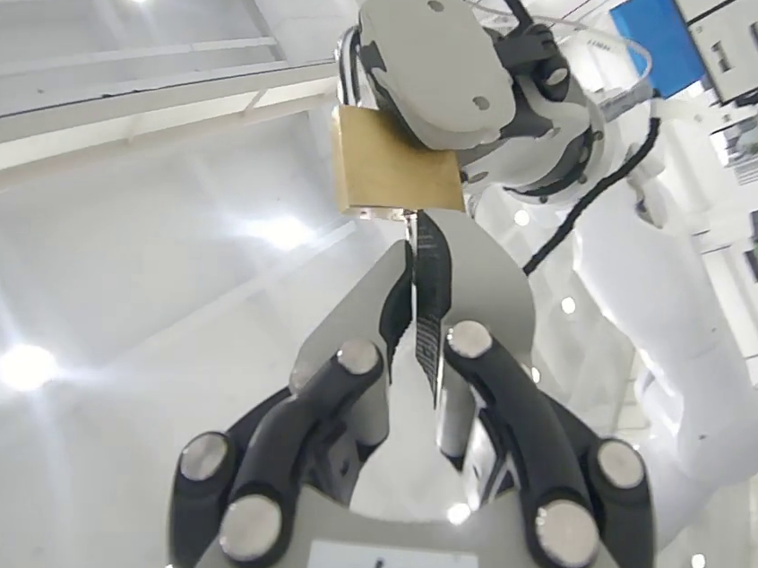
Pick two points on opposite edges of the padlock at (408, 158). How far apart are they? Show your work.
True size ≈ 3.9 cm
Edges: (332, 162), (455, 157)
Apparent size = √((455 − 332)² + (162 − 157)²) = 123 px
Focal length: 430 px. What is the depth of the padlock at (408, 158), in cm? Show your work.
Distance from the camera = focal length × true size / apparent size = 430 × 3.9 / 123 = 13.6 cm
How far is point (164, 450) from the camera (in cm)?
235.6
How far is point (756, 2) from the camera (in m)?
1.503
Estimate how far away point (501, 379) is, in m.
0.079
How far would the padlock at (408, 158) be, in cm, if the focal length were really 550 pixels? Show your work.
Distance from the camera = focal length × true size / apparent size = 550 × 3.9 / 123 = 17.4 cm
